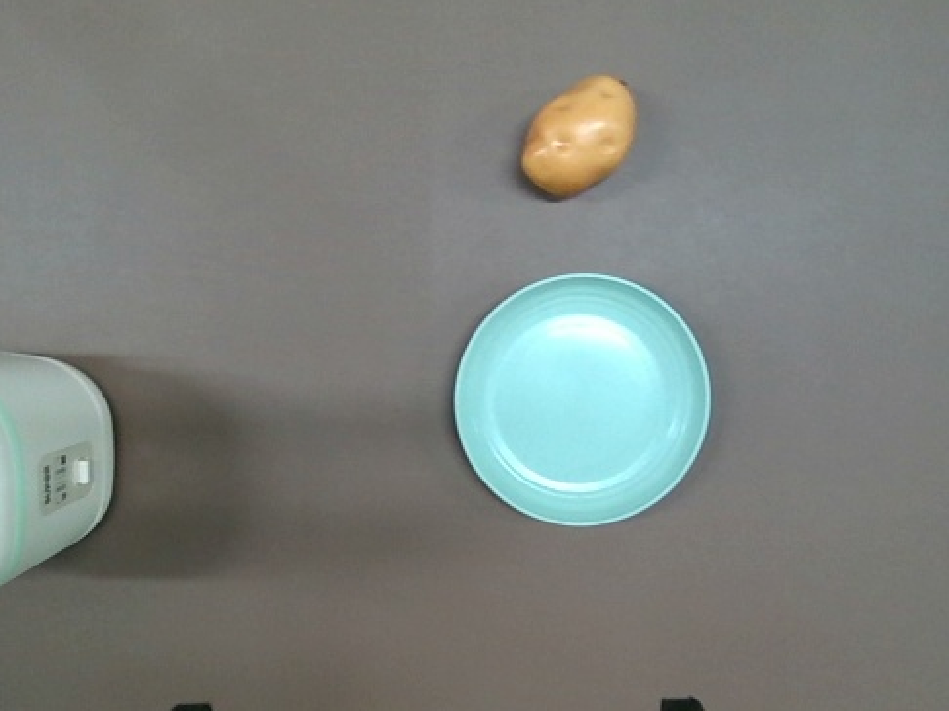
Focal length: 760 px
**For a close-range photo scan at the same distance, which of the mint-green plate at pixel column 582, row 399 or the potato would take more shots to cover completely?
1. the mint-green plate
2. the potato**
1. the mint-green plate

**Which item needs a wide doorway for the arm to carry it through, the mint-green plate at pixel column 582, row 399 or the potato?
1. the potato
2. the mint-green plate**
2. the mint-green plate

